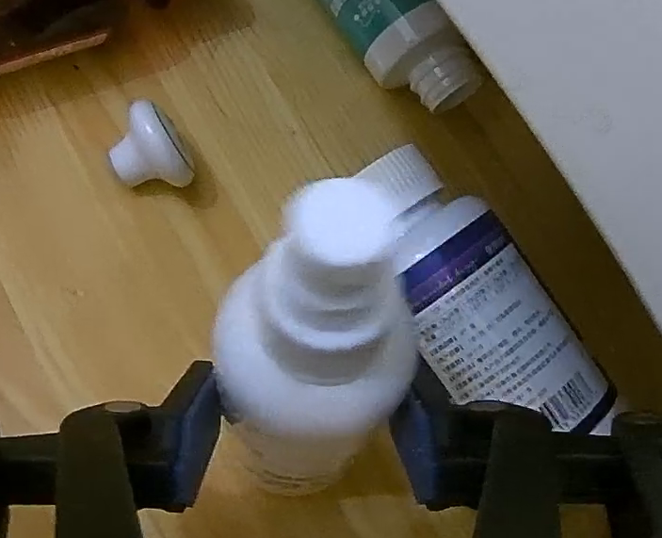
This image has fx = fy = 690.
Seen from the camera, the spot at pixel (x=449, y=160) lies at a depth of 10 in.
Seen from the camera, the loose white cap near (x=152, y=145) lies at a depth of 8 in.
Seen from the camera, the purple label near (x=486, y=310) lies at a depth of 7 in.
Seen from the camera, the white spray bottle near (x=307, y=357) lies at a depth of 4 in.
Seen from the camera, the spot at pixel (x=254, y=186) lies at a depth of 9 in.
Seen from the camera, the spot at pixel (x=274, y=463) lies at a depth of 5 in.
